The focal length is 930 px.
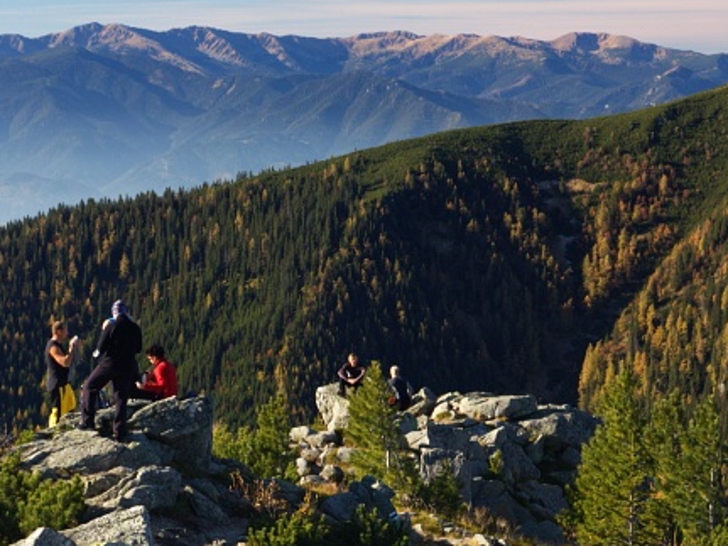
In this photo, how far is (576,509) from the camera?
135 feet

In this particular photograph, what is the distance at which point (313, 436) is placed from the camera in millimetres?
50514

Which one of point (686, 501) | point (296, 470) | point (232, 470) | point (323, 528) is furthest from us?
point (296, 470)

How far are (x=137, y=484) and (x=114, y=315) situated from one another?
480 centimetres

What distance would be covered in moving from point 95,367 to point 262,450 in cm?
1574

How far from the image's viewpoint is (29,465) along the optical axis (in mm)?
25665

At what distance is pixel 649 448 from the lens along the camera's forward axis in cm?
3912

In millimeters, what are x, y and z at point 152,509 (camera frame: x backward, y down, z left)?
(-24957, 6322, 5596)

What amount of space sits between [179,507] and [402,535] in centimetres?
621

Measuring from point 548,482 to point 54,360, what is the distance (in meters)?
28.6

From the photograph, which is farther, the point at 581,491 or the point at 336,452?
the point at 336,452

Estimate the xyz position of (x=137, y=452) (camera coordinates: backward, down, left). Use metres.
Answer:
(-26.43, 5.07, 6.35)

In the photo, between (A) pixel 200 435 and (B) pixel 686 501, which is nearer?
(A) pixel 200 435

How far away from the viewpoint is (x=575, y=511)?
41.5 metres

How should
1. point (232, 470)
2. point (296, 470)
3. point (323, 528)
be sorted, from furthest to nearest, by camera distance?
point (296, 470)
point (232, 470)
point (323, 528)

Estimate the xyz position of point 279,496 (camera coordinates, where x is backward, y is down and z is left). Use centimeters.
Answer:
(-2959, 711, 266)

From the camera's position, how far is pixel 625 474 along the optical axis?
3619 cm

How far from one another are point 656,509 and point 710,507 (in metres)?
2.58

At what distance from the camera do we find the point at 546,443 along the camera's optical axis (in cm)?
5168

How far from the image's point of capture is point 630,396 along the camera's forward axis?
39.5 metres

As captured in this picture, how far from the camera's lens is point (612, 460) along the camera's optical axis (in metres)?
37.1

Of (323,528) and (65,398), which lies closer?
(323,528)

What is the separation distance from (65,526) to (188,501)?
16.2 feet
